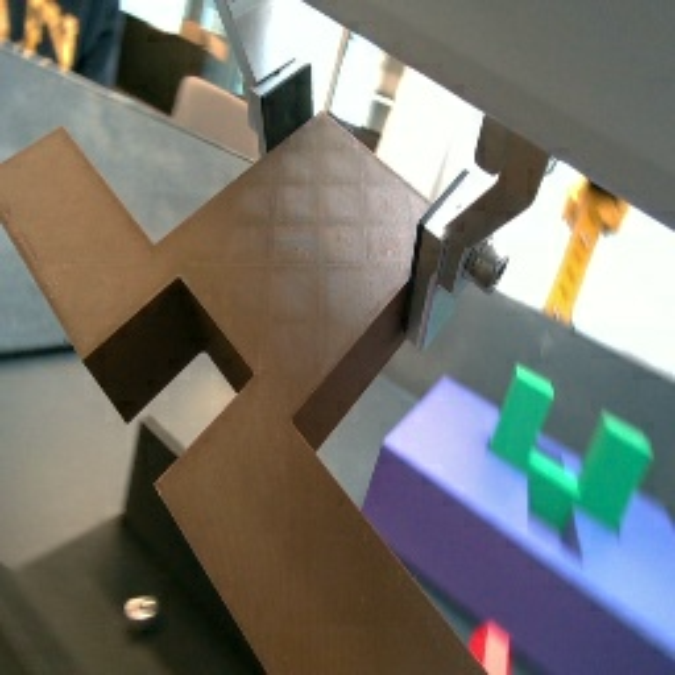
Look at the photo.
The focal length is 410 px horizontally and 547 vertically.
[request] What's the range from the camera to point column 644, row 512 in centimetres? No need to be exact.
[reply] 37 cm
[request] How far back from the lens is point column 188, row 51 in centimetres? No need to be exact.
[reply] 224 cm
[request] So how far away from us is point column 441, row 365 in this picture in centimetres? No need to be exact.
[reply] 56 cm
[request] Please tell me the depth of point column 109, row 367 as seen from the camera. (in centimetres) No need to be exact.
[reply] 12 cm
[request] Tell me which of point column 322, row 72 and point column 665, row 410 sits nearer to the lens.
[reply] Point column 665, row 410
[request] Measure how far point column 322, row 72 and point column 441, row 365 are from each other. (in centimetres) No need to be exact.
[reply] 180 cm
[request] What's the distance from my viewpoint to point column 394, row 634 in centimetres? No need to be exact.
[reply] 8 cm
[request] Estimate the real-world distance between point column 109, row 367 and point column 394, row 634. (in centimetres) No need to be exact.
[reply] 9 cm
